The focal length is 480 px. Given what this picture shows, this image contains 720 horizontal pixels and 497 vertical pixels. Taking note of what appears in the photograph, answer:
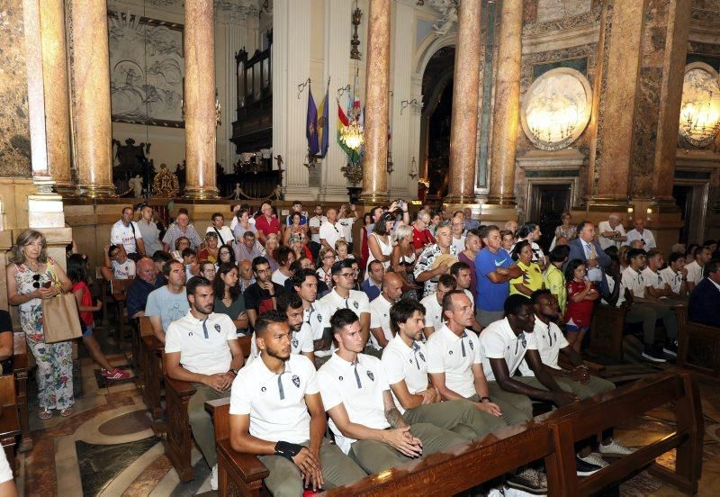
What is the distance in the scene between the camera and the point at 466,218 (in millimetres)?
10680

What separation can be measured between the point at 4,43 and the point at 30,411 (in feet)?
13.1

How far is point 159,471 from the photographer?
3.89 meters

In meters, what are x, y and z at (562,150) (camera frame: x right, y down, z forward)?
(5.47, -2.64, 12.89)

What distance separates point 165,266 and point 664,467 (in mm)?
5048

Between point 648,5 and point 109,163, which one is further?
point 648,5

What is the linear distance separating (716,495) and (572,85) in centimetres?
1109

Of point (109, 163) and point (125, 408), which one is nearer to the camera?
point (125, 408)

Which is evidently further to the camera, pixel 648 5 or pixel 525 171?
pixel 525 171

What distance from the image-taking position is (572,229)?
10164 millimetres

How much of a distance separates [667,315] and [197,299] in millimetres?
6661

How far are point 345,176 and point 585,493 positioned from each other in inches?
542

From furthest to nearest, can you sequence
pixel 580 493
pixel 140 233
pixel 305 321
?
pixel 140 233
pixel 305 321
pixel 580 493

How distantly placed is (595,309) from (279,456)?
5.66 metres

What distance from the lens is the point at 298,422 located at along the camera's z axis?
312 cm

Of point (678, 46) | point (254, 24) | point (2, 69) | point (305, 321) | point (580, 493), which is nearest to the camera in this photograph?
point (580, 493)

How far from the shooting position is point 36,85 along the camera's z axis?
220 inches

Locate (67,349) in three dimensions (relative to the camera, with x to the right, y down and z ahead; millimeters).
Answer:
(-2979, 1033, 4855)

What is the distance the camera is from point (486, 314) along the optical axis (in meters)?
5.93

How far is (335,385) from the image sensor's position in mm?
3260

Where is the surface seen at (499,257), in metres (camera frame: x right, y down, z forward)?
(1.74, 0.11, 5.91)

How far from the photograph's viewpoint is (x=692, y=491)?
12.5ft

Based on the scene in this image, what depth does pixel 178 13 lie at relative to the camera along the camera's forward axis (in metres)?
20.8
